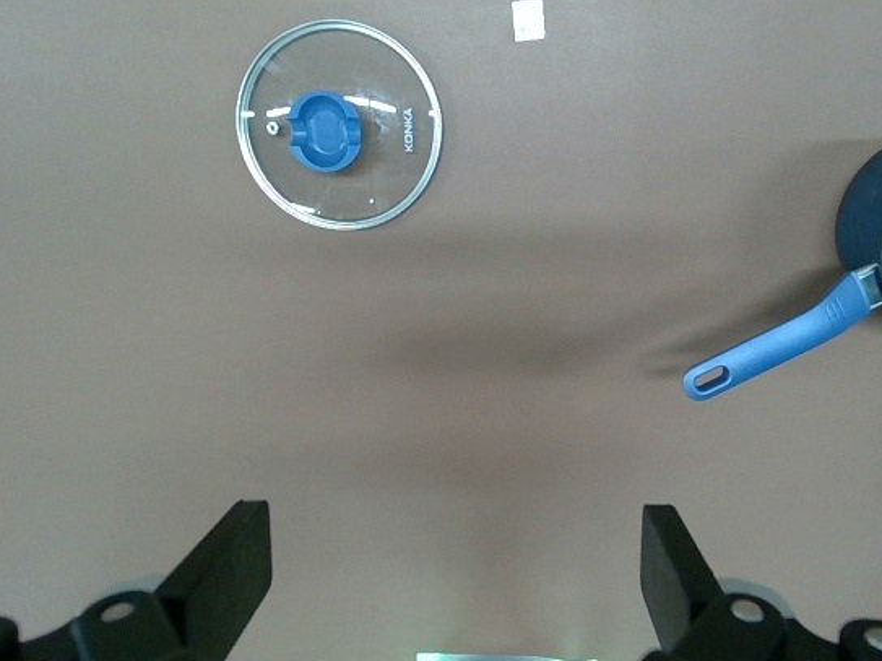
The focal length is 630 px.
The lateral offset of the blue knob at x=325, y=120 from the gripper fingertips is 12.4 cm left.
Along the tool axis, the blue knob at x=325, y=120 sits beyond the tool tip by 33.5 cm.
